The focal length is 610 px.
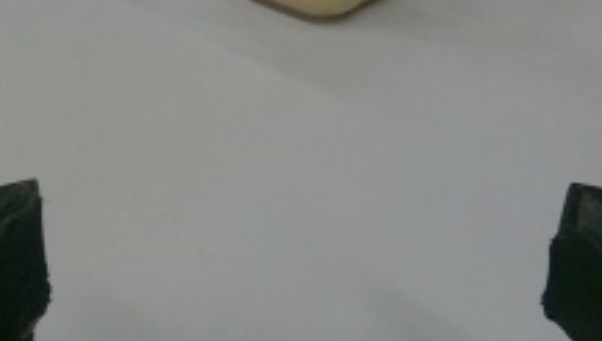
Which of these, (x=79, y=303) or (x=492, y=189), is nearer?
(x=79, y=303)

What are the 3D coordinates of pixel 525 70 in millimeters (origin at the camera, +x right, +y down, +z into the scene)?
(103, -46, 292)

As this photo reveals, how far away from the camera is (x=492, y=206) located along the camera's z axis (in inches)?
8.65

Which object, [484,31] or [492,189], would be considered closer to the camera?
[492,189]

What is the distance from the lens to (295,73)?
0.924 ft

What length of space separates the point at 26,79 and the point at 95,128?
2.20 inches

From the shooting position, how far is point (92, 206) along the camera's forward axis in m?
0.207

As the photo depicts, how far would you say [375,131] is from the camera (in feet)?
0.819

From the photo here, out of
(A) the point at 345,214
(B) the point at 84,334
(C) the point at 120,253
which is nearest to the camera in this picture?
(B) the point at 84,334

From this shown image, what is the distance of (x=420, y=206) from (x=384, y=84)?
0.257 feet

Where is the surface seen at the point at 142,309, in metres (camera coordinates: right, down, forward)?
(-0.047, 0.041, 0.176)

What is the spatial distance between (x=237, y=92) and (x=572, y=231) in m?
0.189

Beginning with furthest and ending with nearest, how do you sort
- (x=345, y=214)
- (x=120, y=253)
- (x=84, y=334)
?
(x=345, y=214)
(x=120, y=253)
(x=84, y=334)

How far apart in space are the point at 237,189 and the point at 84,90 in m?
0.096

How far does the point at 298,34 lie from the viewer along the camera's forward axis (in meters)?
0.309

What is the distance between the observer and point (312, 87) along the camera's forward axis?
27.3 centimetres

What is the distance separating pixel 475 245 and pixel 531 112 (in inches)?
3.45

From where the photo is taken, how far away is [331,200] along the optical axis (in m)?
0.216

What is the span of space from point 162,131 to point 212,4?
0.120 meters

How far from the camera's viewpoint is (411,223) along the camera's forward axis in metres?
0.211

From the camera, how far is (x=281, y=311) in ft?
0.586

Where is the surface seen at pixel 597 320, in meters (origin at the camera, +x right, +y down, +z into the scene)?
(0.042, 0.022, 0.092)
